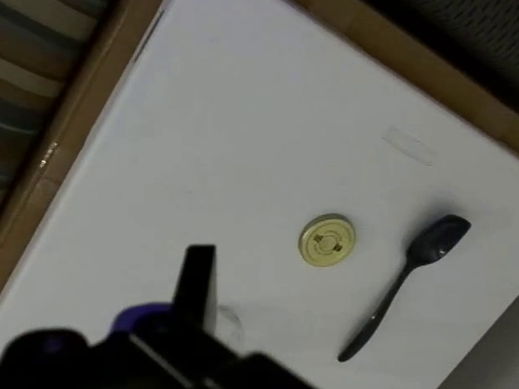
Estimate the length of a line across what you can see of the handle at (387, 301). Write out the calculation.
Physical size ≈ 16.2 cm
Endpoints: (343, 362), (414, 265)
Size in pixels = √((414 - 343)² + (362 - 265)²) = 120 px
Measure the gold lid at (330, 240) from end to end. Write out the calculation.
Physical size ≈ 6.7 cm
Endpoints: (299, 240), (354, 240)
Size in pixels = 354 - 299 = 55 px
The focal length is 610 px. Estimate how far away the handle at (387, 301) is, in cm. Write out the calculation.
Depth = focal length · physical size / size in pixels = 610 · 16.2 / 120 = 82.3 cm
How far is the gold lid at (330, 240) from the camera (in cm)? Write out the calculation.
Depth = focal length · physical size / size in pixels = 610 · 6.7 / 55 = 74.3 cm
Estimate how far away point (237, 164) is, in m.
0.631
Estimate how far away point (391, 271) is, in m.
0.760
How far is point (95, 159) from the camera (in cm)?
59.0
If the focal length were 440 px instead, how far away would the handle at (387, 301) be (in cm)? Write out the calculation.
Depth = focal length · physical size / size in pixels = 440 · 16.2 / 120 = 59.4 cm
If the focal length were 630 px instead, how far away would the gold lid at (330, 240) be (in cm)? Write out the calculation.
Depth = focal length · physical size / size in pixels = 630 · 6.7 / 55 = 76.7 cm
